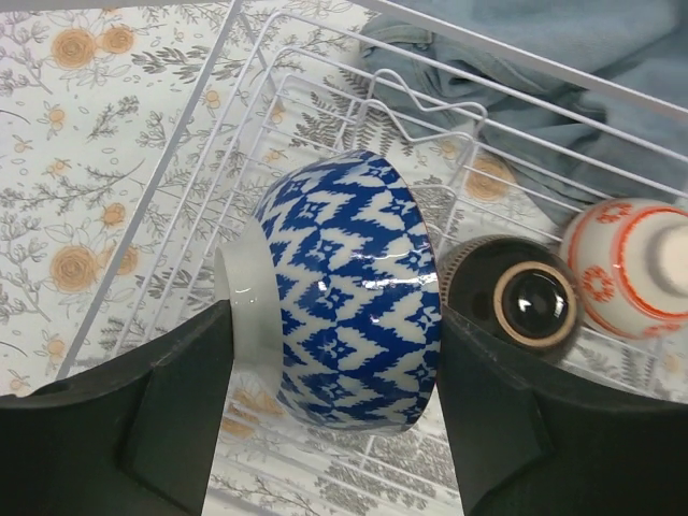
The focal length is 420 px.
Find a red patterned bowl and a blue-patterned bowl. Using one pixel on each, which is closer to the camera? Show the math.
Red patterned bowl: pixel (625, 247), depth: about 29.2 cm
Blue-patterned bowl: pixel (328, 274), depth: about 12.4 cm
Compare the depths: 12.4 < 29.2
Closer: blue-patterned bowl
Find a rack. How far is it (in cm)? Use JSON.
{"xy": [285, 467], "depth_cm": 33.1}
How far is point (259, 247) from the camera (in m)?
0.141
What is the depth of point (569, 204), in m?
0.355
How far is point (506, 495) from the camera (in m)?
0.083
